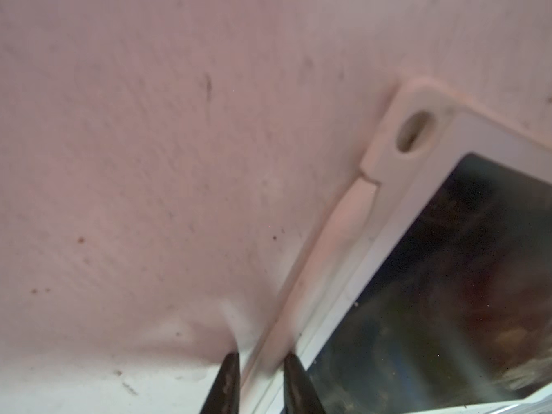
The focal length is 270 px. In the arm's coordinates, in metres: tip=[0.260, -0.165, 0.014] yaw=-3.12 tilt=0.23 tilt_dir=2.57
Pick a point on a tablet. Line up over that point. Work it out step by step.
Tablet: at (480, 272)
Where the gripper would land: (256, 365)
Error right in the picture ≈ 0.076 m
Error up in the picture ≈ 0.029 m
Picture right, in the arm's axes = (cos(yaw), sin(yaw)) = (cos(-3.12), sin(-3.12)) = (-1.000, -0.022)
Picture up, in the arm's axes = (-sin(yaw), cos(yaw)) = (0.022, -1.000)
Move = error right × picture right + error up × picture up = 0.076 × (-1.000, -0.022) + 0.029 × (0.022, -1.000) = (-0.075, -0.031) m
New position = tip + move = (0.260, -0.165) + (-0.075, -0.031) = (0.185, -0.196) m
Length of the move = √((-0.075)² + (-0.031)²) = 0.081 m
Lined up to begin with (within 0.02 m)? 0.081 ≥ 0.02, so no
